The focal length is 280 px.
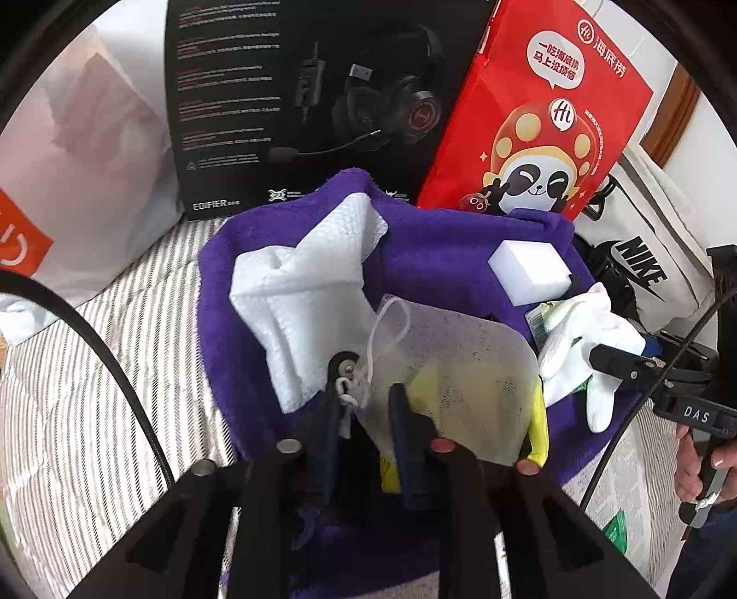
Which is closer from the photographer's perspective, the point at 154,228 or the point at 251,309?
the point at 251,309

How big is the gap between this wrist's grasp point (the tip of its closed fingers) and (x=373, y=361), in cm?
1.5

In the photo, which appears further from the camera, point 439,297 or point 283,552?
point 439,297

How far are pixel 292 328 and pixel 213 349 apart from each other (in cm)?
4.0

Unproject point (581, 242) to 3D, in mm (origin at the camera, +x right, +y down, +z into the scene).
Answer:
(298, -105, 293)

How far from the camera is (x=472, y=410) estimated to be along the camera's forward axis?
0.416 feet

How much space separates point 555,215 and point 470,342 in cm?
21.1

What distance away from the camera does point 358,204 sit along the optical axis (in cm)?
13.3

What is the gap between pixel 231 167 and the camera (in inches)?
6.69

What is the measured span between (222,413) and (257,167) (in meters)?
0.171

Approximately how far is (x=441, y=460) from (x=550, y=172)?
285 mm

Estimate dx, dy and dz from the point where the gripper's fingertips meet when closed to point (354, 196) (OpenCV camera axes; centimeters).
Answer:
(-0.5, -9.7, 0.4)

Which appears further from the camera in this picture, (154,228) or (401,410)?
(154,228)

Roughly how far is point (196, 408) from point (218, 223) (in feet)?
0.495

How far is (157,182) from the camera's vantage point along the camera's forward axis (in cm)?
15.2

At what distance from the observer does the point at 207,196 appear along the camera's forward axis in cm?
18.3

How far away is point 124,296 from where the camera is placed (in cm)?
15.3

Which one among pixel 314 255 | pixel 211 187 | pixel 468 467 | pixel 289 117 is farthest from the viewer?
pixel 211 187

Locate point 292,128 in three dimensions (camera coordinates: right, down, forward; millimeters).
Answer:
(-50, -132, 159)

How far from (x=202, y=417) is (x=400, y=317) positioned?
12.2 cm

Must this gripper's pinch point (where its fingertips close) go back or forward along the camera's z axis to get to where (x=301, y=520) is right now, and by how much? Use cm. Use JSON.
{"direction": "back", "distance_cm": 3.7}

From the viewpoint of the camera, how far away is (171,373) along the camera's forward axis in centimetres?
13.9

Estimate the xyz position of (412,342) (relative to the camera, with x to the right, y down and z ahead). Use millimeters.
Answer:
(24, 12, 140)

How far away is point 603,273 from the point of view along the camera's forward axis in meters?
0.269

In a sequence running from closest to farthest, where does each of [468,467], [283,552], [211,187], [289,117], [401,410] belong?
[283,552] < [468,467] < [401,410] < [289,117] < [211,187]

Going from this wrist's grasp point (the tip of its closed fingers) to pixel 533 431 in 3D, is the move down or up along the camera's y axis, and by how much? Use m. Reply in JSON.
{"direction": "down", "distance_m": 0.029}

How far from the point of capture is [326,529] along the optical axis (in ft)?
0.354
